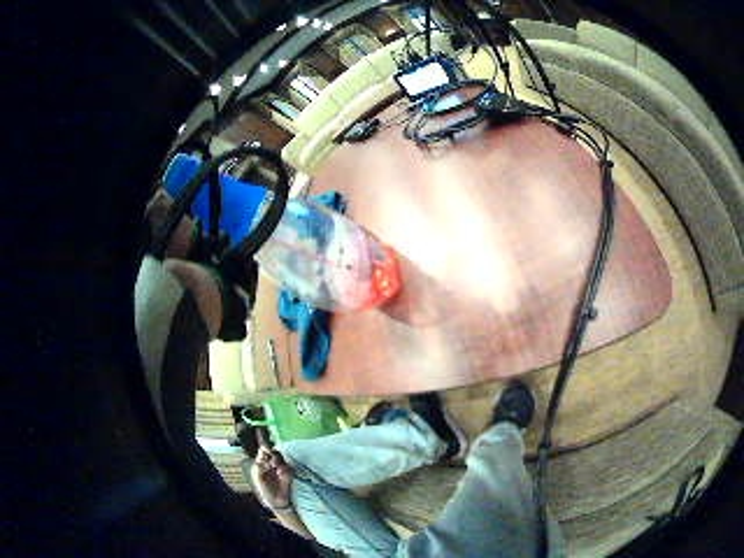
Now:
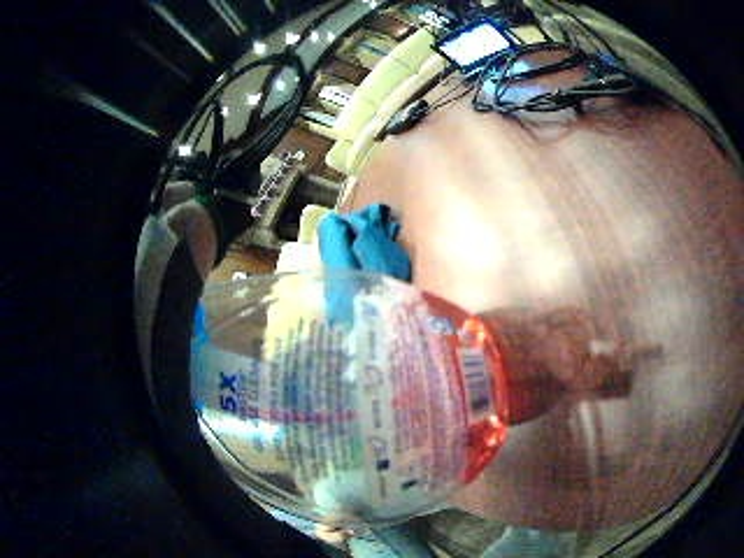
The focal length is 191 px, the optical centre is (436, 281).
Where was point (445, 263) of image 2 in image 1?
[368, 223]
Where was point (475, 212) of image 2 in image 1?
[387, 196]
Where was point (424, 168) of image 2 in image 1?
[365, 172]
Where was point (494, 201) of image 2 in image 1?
[397, 190]
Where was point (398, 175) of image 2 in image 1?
[347, 175]
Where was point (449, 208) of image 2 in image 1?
[375, 195]
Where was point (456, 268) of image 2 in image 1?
[373, 224]
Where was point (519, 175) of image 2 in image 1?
[413, 177]
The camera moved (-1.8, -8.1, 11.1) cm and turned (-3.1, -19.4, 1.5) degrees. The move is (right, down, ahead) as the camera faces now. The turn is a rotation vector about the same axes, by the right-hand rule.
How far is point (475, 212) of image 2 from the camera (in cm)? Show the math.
Match in image 1: (387, 196)
Lens distortion: too large to triangulate
Depth by eye ≈ 14.2 cm
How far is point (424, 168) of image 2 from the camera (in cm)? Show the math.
Match in image 1: (365, 172)
Lens distortion: too large to triangulate
Depth by eye ≈ 21.1 cm
